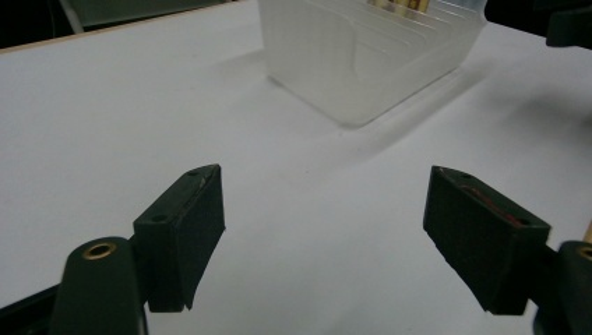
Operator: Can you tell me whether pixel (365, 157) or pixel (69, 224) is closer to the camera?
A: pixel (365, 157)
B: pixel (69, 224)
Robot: B
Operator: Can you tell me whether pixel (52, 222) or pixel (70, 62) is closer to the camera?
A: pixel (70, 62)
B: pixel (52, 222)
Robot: B
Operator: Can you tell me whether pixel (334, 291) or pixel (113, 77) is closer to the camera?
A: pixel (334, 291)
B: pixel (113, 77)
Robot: A
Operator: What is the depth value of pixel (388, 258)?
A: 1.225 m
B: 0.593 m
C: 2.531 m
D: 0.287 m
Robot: D
